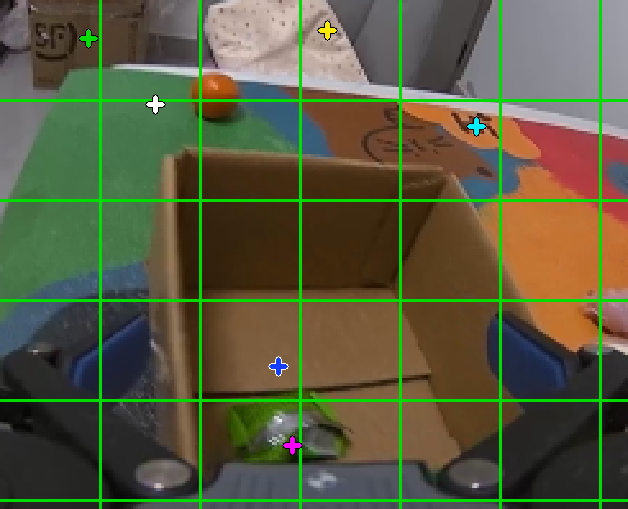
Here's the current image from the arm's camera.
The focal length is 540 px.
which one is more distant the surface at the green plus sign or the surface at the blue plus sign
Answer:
The surface at the green plus sign.
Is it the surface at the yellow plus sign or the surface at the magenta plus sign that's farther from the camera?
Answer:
The surface at the yellow plus sign.
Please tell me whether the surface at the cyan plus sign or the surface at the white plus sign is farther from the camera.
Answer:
The surface at the cyan plus sign.
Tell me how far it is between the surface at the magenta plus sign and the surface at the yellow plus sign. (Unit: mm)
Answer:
906 millimeters.
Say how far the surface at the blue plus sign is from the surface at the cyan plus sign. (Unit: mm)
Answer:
396 millimeters.
